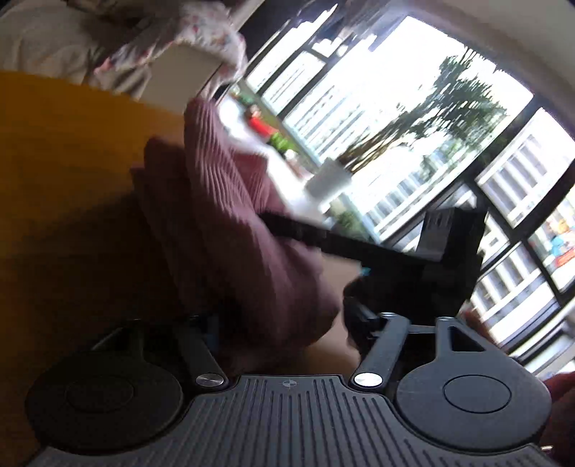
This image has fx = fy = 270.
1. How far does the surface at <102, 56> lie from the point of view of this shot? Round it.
0.51 metres
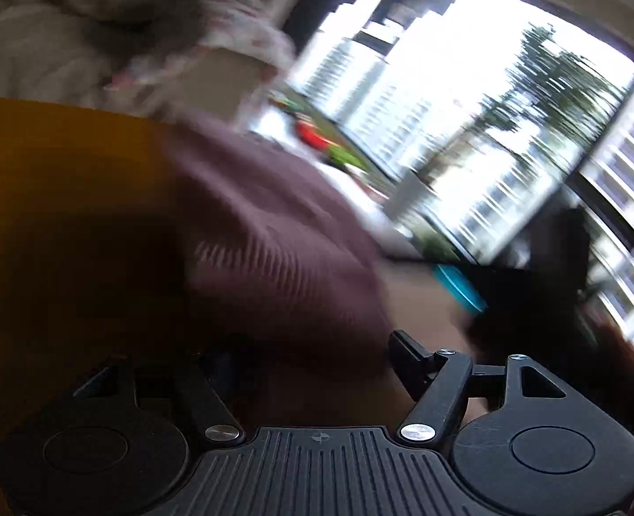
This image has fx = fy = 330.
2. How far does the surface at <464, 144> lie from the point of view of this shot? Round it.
1.95 metres
